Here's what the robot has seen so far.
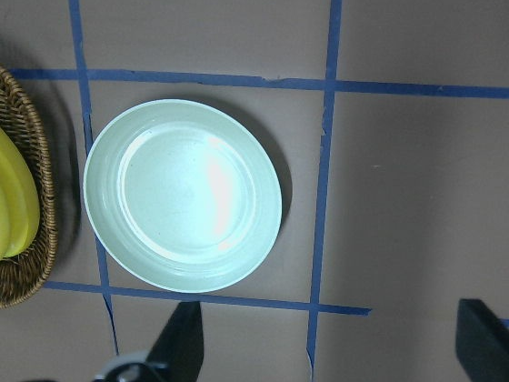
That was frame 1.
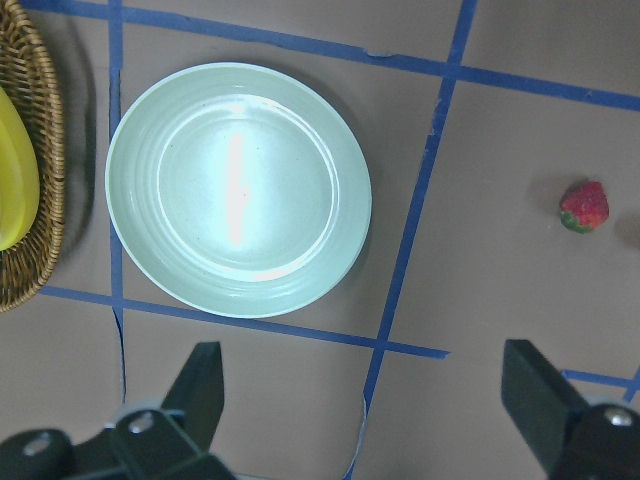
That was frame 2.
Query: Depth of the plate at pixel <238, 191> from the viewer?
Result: 366 mm
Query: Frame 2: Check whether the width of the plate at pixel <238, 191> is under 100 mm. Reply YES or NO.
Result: NO
